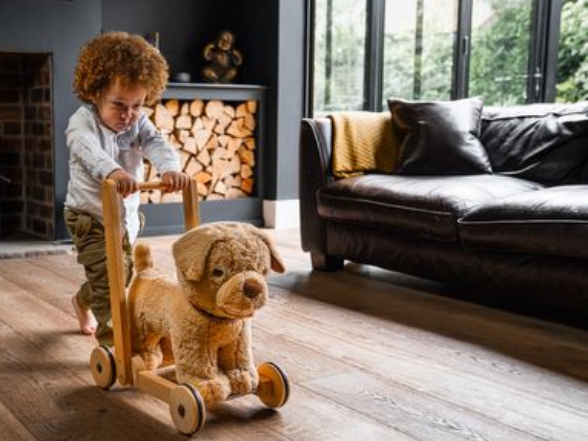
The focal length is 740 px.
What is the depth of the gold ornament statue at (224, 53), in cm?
466.8
